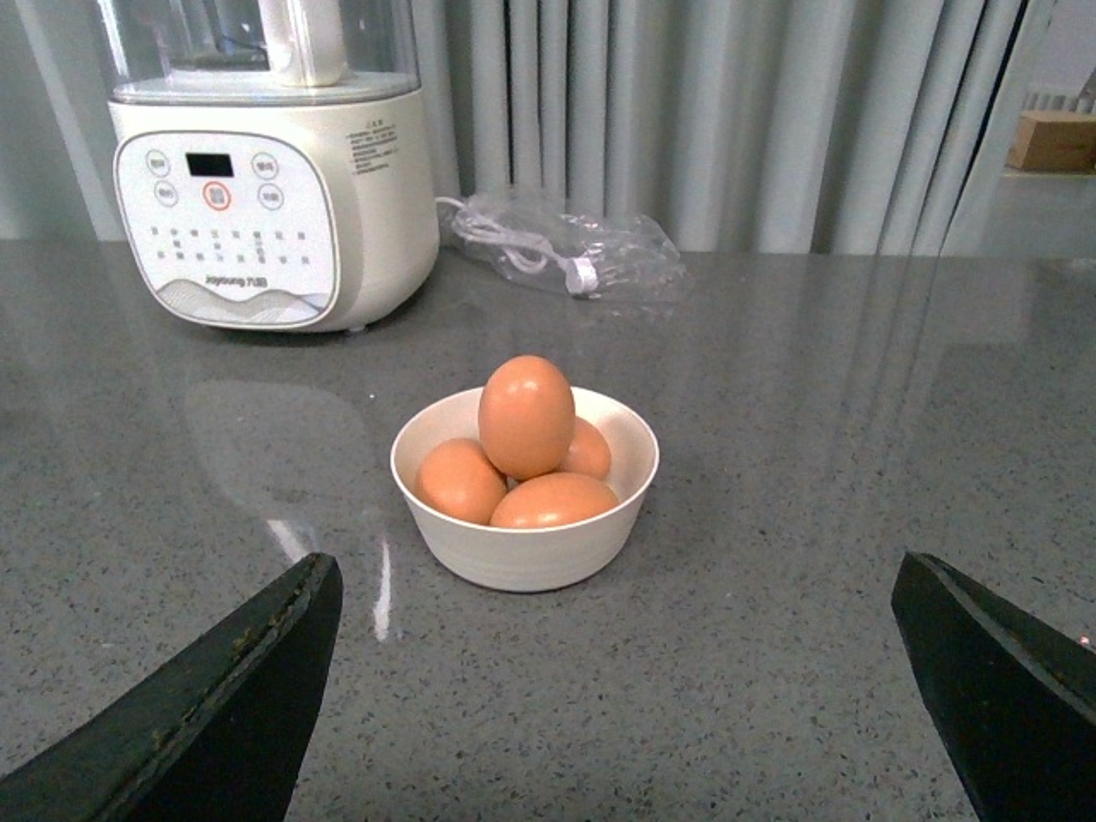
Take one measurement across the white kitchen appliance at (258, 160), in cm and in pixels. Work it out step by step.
Real size ≈ 21.0 cm
Edge pixels: (116, 174), (426, 145)
Apparent size = √((426 − 116)² + (174 − 145)²) = 311 px
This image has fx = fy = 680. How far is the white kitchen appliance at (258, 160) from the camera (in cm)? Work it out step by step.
Depth = focal length × real size / apparent size = 680 × 21.0 / 311 = 45.9 cm
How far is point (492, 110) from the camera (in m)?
0.646
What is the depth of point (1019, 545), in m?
0.321
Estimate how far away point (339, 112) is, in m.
0.430
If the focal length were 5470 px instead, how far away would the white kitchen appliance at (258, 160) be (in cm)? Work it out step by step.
Depth = focal length × real size / apparent size = 5470 × 21.0 / 311 = 369.4 cm
